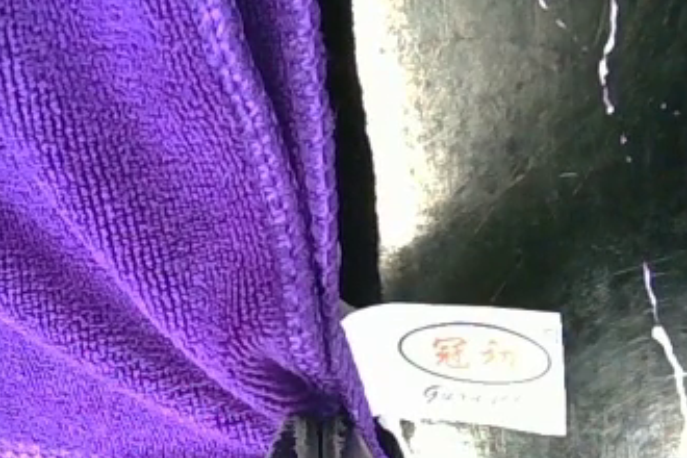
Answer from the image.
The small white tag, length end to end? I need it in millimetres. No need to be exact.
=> 35mm
